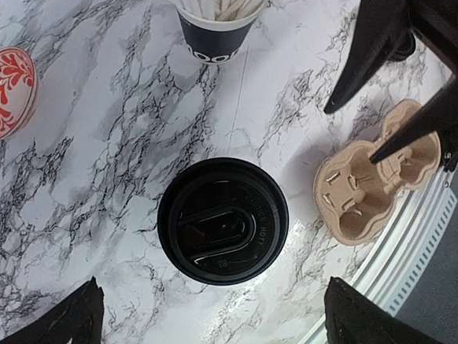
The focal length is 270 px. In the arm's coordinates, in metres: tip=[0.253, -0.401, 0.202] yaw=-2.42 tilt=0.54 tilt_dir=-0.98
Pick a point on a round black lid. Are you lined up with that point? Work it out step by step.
Round black lid: pixel (223, 218)
Where the gripper would land: (205, 256)
Offset right in the image ≈ 0.011 m
Offset up in the image ≈ 0.025 m
Image right, in the arm's axes = (cos(yaw), sin(yaw)) = (cos(-2.42), sin(-2.42)) = (-0.751, -0.661)
Image up, in the arm's axes = (-sin(yaw), cos(yaw)) = (0.661, -0.751)
Move = offset right * image right + offset up * image up = 0.011 * (-0.751, -0.661) + 0.025 * (0.661, -0.751) = (0.008, -0.026) m
New position = tip + move = (0.253, -0.401) + (0.008, -0.026) = (0.261, -0.427) m
Distance to move = sqrt(0.008^2 + (-0.026)^2) = 0.027 m
Lined up (within 0.02 m)? 0.027 >= 0.02, so no
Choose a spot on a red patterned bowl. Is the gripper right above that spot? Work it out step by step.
Red patterned bowl: pixel (0, 100)
Where the gripper would land: (205, 256)
Offset right in the image ≈ -0.263 m
Offset up in the image ≈ 0.154 m
Image right, in the arm's axes = (cos(yaw), sin(yaw)) = (cos(-2.42), sin(-2.42)) = (-0.751, -0.661)
Image up, in the arm's axes = (-sin(yaw), cos(yaw)) = (0.661, -0.751)
Move = offset right * image right + offset up * image up = -0.263 * (-0.751, -0.661) + 0.154 * (0.661, -0.751) = (0.299, 0.058) m
New position = tip + move = (0.253, -0.401) + (0.299, 0.058) = (0.552, -0.343) m
Distance to move = sqrt(0.299^2 + 0.058^2) = 0.305 m
Lined up (within 0.02 m)? 0.305 >= 0.02, so no
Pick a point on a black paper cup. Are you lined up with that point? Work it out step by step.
Black paper cup: pixel (214, 41)
Where the gripper would land: (205, 256)
Offset right in the image ≈ 0.013 m
Offset up in the image ≈ 0.179 m
Image right, in the arm's axes = (cos(yaw), sin(yaw)) = (cos(-2.42), sin(-2.42)) = (-0.751, -0.661)
Image up, in the arm's axes = (-sin(yaw), cos(yaw)) = (0.661, -0.751)
Move = offset right * image right + offset up * image up = 0.013 * (-0.751, -0.661) + 0.179 * (0.661, -0.751) = (0.109, -0.143) m
New position = tip + move = (0.253, -0.401) + (0.109, -0.143) = (0.362, -0.544) m
Distance to move = sqrt(0.109^2 + (-0.143)^2) = 0.180 m
Lined up (within 0.02 m)? 0.180 >= 0.02, so no
